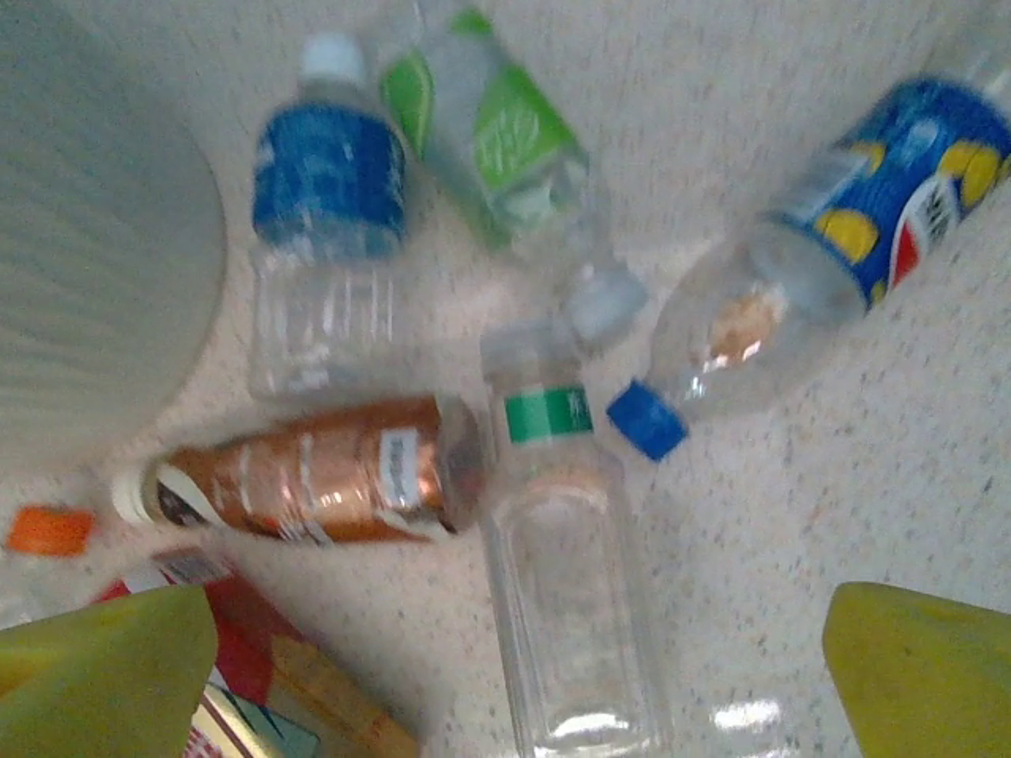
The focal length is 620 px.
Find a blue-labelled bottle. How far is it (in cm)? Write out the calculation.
Location: (749, 324)
Edges: (786, 190), (883, 296)
Span in the image = √((883 - 786)² + (296 - 190)²) = 144 px
Real span ≈ 5.3 cm
Depth = focal length · real span / span in the image = 620 · 5.3 / 144 = 22.8 cm
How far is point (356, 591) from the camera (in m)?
0.28
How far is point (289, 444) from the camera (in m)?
0.24
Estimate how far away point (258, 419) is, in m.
0.30
